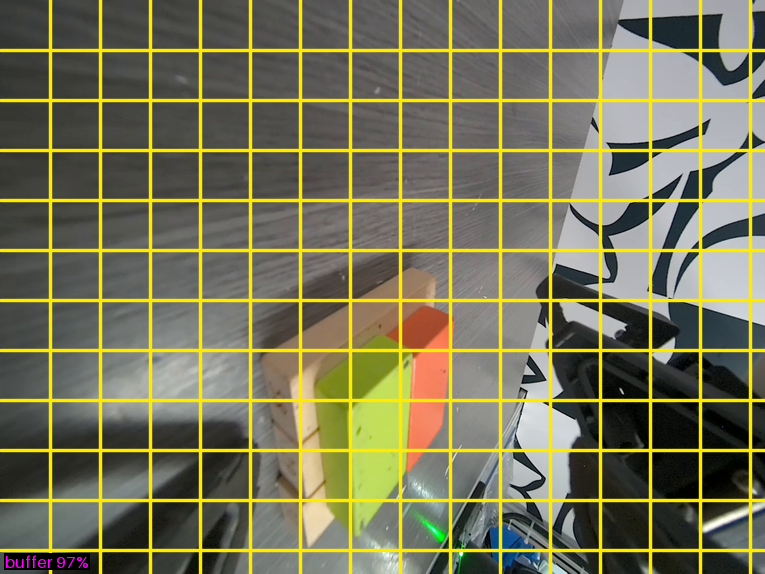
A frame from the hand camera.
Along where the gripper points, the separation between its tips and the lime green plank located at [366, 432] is 5 millimetres.
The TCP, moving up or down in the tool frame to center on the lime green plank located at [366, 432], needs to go 4 millimetres up.
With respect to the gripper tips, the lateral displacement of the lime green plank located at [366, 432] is 12 millimetres left.
